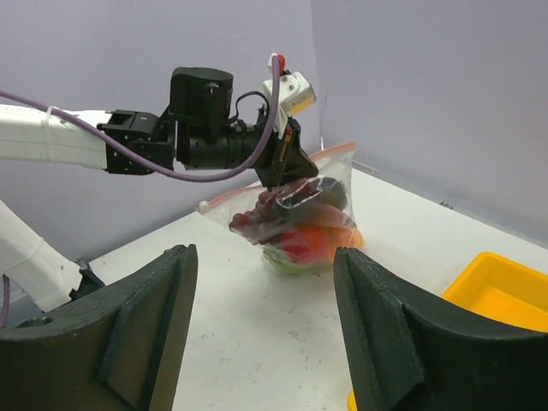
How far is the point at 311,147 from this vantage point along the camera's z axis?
115.6 cm

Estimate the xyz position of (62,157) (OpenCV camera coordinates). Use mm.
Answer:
(-238, -54, 413)

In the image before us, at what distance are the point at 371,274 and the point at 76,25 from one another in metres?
0.76

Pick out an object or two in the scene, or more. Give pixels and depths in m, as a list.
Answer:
- zip-top bag (306, 205): 0.502 m
- food (300, 235): 0.530 m

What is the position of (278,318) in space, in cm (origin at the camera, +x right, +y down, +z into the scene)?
(0.8, 19.5, 64.0)

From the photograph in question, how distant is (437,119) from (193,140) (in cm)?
59.5

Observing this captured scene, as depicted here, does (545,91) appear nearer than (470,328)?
No

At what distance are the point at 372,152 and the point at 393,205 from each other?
19.8 centimetres

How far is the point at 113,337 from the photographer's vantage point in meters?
0.07

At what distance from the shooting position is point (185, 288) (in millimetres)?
131

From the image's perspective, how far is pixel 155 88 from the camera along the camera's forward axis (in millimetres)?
792

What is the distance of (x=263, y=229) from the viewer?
0.53 meters

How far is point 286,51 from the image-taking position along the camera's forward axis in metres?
0.96

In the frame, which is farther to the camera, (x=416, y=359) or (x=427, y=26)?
(x=427, y=26)

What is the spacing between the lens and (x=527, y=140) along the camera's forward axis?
0.67 metres

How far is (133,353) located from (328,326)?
1.872 feet

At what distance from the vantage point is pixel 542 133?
2.114ft

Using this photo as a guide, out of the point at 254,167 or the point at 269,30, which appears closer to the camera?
the point at 254,167
